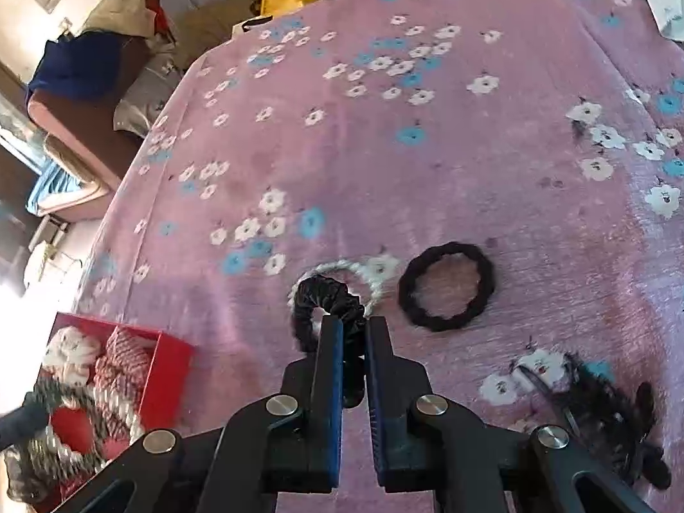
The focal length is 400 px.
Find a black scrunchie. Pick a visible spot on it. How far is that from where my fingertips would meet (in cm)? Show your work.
Where the fingertips would meet: at (350, 332), depth ≈ 12.9 cm
Black scrunchie: at (416, 269), depth ≈ 23.6 cm
Ahead = object depth - fingertip depth = 23.6 - 12.9 = 10.7 cm
Right of the fingertips ≈ 4.1 cm
Down from the fingertips ≈ -0.9 cm
Total distance = sqrt(ahead^2 + right^2 + down^2) = sqrt(10.7^2 + 4.1^2 + (-0.9)^2) = 11.5 cm
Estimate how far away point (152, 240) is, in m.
0.408
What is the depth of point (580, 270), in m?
0.194
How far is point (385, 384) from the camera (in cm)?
9.0
